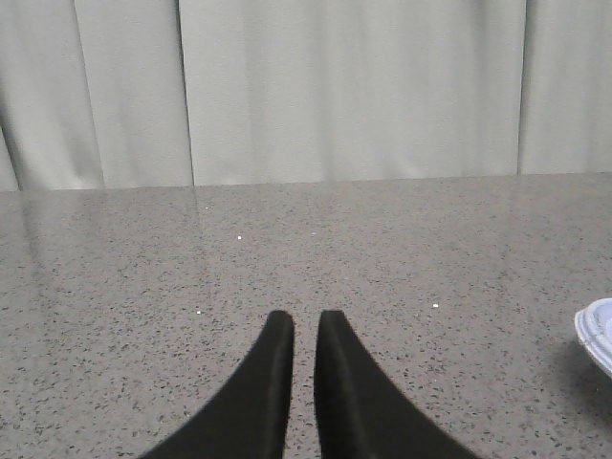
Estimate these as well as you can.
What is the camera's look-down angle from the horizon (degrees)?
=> 21
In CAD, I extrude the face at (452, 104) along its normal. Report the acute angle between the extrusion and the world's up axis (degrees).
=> 89
